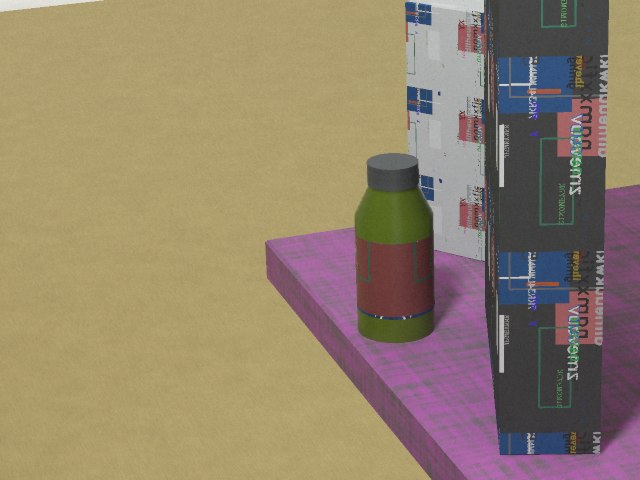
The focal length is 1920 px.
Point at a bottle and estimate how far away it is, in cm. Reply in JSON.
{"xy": [394, 253], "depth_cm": 110.4}
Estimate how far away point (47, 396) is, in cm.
298.8
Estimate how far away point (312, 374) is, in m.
3.03
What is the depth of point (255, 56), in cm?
476.7
